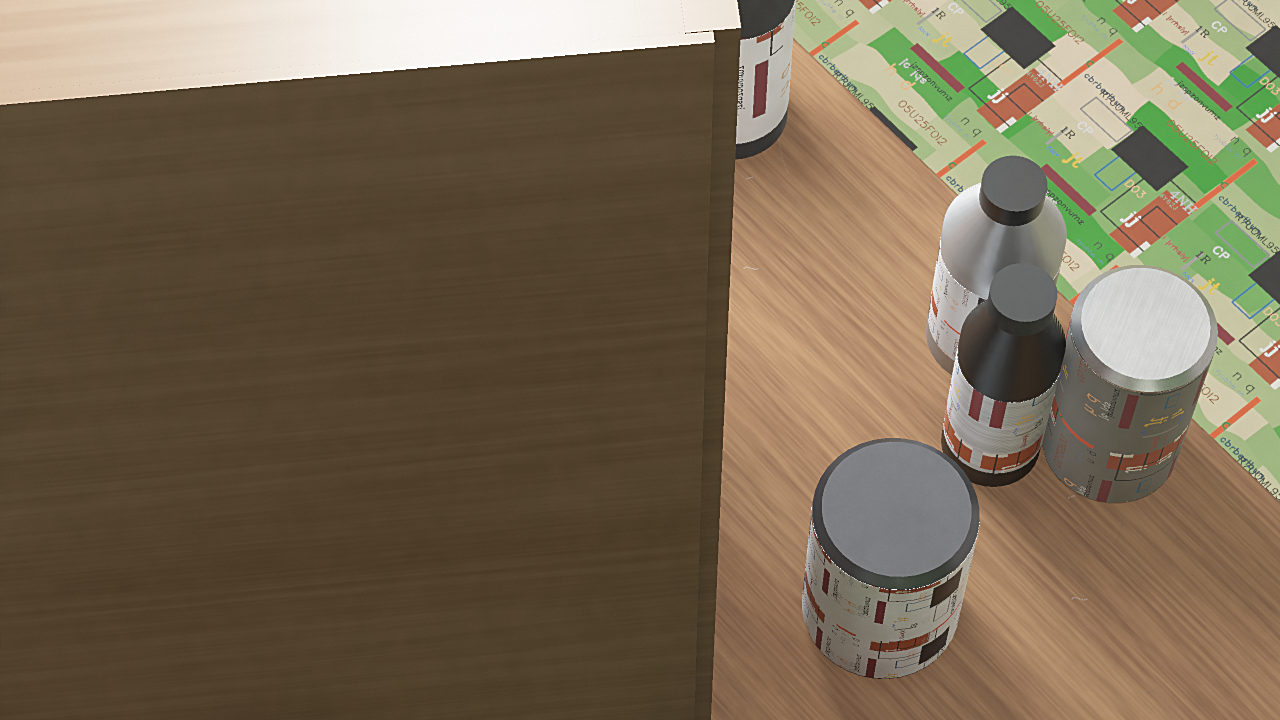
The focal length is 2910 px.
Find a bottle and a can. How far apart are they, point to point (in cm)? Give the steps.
Bottle: at (1005, 378), depth ≈ 131.5 cm
Can: at (888, 557), depth ≈ 126.9 cm
Gap in the image plane ≈ 9.6 cm
Depth gap = 131.5 - 126.9 = 4.6 cm
Distance = √(gap in the image plane² + depth gap²) = √(9.6² + 4.6²) = 10.6 cm
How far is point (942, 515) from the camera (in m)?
1.278
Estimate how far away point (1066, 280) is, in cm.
250.9
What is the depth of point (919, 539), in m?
1.273
